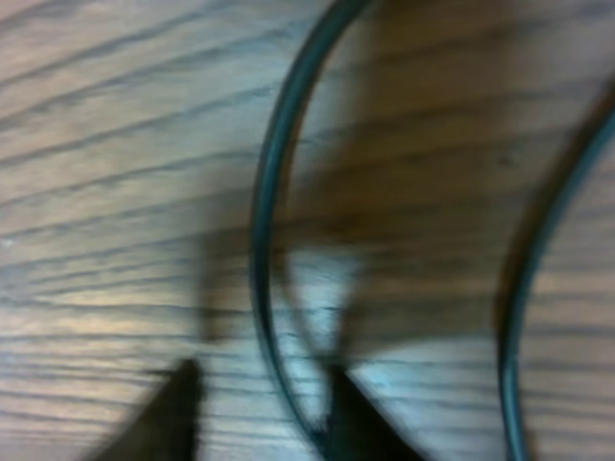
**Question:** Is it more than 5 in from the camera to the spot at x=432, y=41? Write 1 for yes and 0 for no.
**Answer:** 0

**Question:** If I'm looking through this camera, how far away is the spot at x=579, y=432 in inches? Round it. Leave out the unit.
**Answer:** 4

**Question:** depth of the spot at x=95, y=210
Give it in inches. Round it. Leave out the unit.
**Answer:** 4

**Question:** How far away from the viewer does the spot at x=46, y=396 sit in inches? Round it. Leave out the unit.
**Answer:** 5

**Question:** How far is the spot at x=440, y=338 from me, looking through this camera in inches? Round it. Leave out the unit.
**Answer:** 4

